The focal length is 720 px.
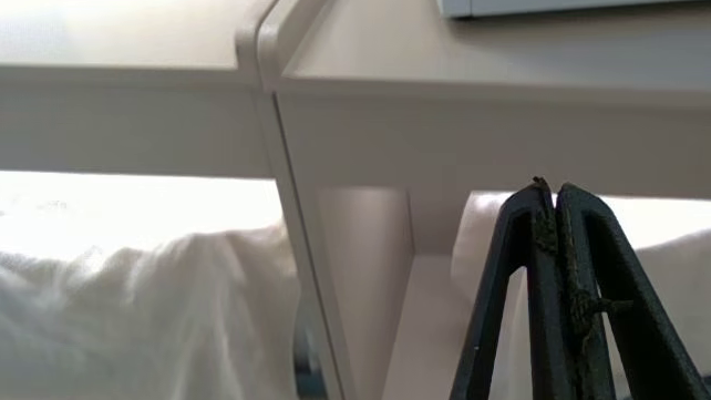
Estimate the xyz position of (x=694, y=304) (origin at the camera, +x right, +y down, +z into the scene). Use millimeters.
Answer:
(362, 111, 723)

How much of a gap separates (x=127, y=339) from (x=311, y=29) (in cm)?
48.8

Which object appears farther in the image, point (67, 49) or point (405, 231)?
point (405, 231)

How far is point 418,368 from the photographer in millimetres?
922

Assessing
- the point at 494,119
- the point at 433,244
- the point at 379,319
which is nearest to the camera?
the point at 494,119

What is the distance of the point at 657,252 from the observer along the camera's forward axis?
0.710 meters

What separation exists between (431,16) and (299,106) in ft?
0.430

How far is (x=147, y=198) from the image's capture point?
92.5 centimetres

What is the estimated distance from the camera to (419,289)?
102.4 centimetres

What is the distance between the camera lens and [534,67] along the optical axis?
50.8 centimetres

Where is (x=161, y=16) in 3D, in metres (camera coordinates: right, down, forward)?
(-0.150, -0.146, 0.629)

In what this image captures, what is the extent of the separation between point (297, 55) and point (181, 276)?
15.37 inches

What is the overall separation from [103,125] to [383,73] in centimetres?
22.7

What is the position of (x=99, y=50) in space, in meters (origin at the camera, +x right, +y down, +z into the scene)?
(-0.183, -0.108, 0.585)

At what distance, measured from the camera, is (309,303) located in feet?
2.301

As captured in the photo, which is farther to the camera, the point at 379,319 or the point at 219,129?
the point at 379,319

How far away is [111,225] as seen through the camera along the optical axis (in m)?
0.925

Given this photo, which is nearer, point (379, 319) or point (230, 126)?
point (230, 126)

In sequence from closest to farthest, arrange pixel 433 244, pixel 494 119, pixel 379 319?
pixel 494 119
pixel 379 319
pixel 433 244

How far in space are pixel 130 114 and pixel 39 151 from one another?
95 mm

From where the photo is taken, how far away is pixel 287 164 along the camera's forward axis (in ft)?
1.966

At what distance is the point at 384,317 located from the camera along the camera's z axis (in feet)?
2.948

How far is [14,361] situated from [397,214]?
0.494 meters
